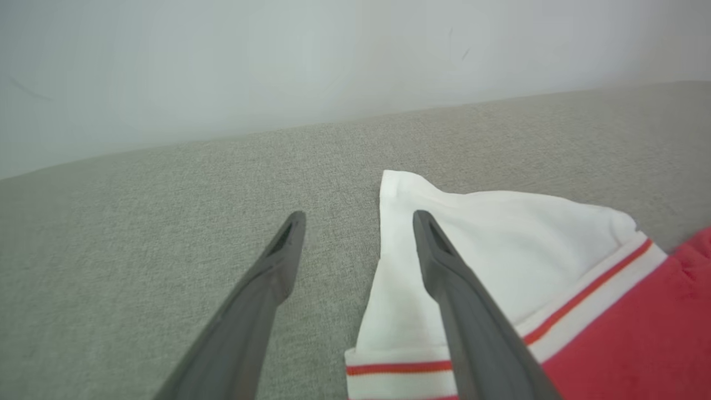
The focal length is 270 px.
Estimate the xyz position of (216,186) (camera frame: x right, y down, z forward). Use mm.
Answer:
(-92, -20, 181)

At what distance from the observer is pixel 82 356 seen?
0.101 meters

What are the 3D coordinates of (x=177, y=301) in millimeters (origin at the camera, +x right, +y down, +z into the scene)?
(-78, 38, 118)

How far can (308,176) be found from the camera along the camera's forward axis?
19.2cm

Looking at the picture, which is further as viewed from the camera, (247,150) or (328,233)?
(247,150)

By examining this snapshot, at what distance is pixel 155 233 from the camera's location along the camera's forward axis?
0.483ft

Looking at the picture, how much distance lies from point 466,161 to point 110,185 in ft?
0.861

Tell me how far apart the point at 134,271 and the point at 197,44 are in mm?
264

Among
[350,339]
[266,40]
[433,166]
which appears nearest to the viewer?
[350,339]

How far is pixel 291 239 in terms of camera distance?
90 mm

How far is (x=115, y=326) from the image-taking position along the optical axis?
110 millimetres

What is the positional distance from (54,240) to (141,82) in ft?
0.738

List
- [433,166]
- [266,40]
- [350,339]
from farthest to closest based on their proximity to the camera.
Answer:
[266,40] > [433,166] > [350,339]

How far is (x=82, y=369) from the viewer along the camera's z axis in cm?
9.8

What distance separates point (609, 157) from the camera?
0.742 ft

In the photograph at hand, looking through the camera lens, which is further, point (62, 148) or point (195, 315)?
point (62, 148)

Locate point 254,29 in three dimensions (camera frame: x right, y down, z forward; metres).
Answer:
(-0.106, -0.201, 0.283)

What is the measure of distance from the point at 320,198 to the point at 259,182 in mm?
46

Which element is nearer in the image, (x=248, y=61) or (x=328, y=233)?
(x=328, y=233)

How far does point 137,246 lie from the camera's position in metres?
0.140

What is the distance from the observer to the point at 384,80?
362 millimetres

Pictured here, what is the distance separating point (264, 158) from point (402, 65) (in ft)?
0.825

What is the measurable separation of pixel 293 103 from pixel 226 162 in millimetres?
185
